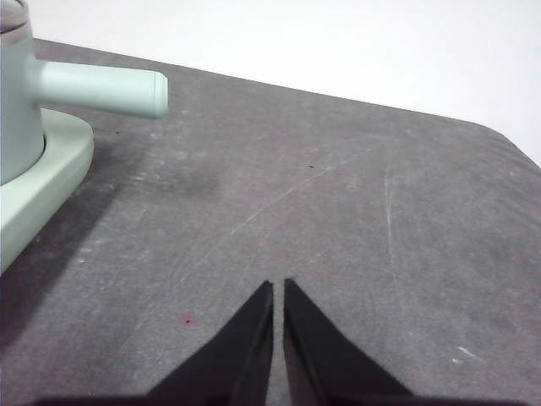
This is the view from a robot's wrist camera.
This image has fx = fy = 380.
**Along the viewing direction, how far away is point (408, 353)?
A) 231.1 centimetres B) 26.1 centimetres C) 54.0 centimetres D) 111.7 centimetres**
B

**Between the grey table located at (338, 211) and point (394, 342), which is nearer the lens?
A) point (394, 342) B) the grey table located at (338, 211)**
A

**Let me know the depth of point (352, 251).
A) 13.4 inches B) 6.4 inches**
A

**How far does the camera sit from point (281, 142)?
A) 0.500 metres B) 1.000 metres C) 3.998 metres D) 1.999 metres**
A

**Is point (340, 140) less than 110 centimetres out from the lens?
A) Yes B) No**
A

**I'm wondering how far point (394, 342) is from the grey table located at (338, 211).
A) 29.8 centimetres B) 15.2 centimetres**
B

